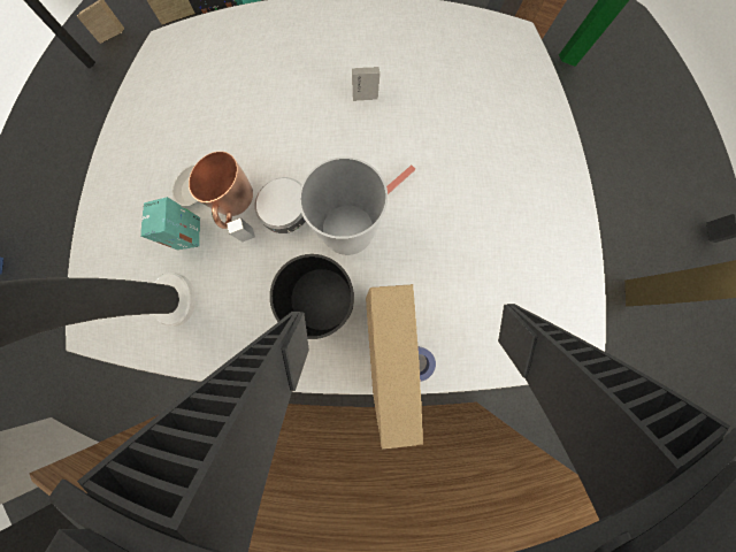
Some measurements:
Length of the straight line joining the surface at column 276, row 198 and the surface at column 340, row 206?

10.1 cm.

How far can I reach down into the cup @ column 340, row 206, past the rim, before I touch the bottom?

13.5 cm.

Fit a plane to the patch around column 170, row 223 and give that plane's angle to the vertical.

1 deg.

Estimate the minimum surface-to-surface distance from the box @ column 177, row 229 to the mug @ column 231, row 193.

3.0 cm.

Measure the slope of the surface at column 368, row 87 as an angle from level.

90 deg.

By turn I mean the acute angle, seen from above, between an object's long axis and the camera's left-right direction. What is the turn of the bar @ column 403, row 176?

45 deg.

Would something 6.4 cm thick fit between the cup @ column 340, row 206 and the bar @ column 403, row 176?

No.

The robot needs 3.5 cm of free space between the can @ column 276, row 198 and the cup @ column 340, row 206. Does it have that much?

No.

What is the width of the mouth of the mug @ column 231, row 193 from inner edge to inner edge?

8.0 cm.

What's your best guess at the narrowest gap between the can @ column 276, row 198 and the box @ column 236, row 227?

1.9 cm.

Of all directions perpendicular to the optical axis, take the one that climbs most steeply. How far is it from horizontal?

7 deg.

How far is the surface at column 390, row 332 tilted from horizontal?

0 deg.

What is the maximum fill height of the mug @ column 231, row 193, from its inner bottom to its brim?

7.9 cm.

